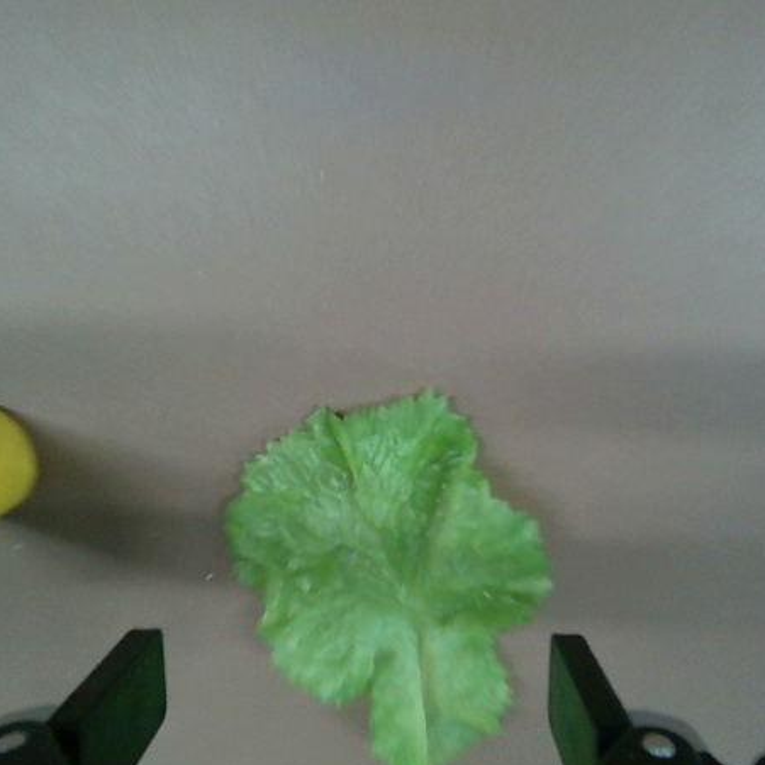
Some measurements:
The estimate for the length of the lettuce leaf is 6.0 inches.
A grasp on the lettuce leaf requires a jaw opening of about 4.2 inches.
